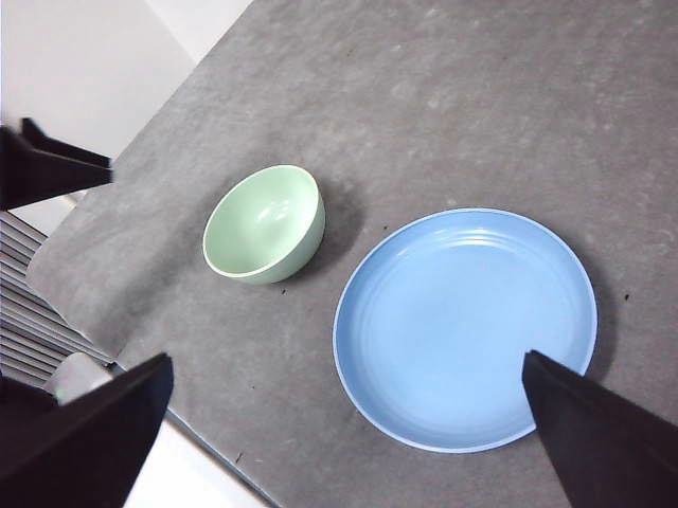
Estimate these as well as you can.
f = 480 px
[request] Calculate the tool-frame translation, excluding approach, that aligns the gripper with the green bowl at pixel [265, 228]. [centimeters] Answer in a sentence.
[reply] The in-plane displacement from the gripper axis to the green bowl at pixel [265, 228] amounts to 9.3 cm to the left and 9.8 cm down.
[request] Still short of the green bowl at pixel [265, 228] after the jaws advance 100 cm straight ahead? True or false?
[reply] false
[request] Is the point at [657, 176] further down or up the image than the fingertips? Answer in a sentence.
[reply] In the image, the point at [657, 176] appears further up.
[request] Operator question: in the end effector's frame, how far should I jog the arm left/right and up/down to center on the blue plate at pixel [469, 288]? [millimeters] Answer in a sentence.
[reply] To center the blue plate at pixel [469, 288] on the tool axis, the gripper moves 99 mm to the right and 96 mm down.
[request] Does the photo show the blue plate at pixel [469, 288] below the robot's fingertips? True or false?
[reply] False.
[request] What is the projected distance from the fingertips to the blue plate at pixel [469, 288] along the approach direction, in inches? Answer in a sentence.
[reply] The gripper's remaining advance to be level with the blue plate at pixel [469, 288] is 9.8 in.
